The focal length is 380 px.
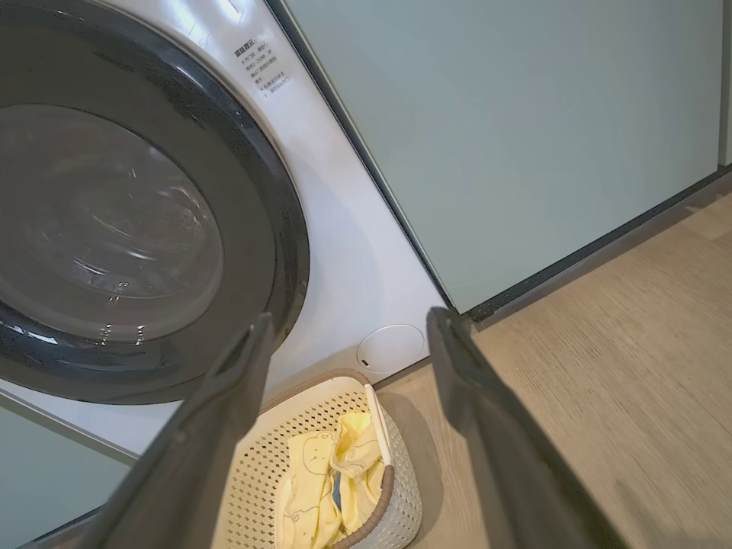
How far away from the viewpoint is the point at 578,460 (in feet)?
1.495

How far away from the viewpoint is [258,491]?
582mm

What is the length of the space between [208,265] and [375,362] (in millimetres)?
304

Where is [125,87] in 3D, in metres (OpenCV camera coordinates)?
(-0.200, -0.156, 0.296)

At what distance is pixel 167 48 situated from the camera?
0.277 m

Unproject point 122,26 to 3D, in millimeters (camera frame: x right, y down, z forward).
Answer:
(-184, -187, 266)

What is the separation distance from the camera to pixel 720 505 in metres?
0.367

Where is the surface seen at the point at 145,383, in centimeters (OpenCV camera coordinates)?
(-29.5, 14.7, 48.4)

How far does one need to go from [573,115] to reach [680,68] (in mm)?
138

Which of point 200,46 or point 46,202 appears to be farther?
point 46,202

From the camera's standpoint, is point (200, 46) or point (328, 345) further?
point (328, 345)

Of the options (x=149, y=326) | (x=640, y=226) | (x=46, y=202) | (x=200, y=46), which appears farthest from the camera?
(x=640, y=226)

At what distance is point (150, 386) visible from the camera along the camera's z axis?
486 mm

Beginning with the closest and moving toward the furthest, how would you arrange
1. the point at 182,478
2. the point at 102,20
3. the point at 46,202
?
the point at 182,478, the point at 102,20, the point at 46,202

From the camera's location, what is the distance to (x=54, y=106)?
0.311 meters

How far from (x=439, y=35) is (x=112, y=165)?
13.53 inches

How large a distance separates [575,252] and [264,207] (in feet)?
1.496

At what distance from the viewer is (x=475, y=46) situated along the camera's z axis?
1.188 feet

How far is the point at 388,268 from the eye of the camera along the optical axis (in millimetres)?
496

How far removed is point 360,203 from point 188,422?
382 mm

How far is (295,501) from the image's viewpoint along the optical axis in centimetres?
51.7

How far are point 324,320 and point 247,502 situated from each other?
0.307 metres
